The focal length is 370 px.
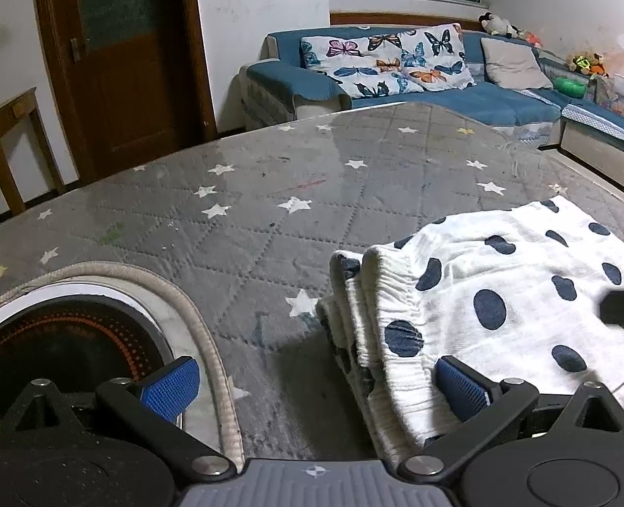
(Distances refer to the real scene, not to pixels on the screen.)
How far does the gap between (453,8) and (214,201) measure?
10.602 ft

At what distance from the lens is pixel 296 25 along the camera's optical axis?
1873 mm

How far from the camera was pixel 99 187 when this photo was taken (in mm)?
416

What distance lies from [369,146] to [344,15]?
235.3cm

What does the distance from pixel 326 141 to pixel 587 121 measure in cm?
223.1

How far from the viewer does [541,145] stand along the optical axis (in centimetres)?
187.5

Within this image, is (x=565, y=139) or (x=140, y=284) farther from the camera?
(x=565, y=139)

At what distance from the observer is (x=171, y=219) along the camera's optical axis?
0.33 metres

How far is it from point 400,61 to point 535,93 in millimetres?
1024

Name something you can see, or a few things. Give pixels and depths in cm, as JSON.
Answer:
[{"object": "wooden door", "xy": [127, 38], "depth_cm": 170.2}, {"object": "grey star-print table cover", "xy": [265, 201], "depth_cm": 34.1}]

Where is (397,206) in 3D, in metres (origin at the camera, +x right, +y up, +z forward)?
(0.075, 0.042, 0.319)

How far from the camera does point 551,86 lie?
7.043 ft

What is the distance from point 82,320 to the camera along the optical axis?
23.6 cm

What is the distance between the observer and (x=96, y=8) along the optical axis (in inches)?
59.20

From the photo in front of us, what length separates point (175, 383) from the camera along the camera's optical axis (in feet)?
0.39

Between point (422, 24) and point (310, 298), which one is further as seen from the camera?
point (422, 24)

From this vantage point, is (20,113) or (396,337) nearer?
(396,337)

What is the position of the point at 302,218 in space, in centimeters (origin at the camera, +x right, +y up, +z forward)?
(-0.8, 3.0, 31.4)
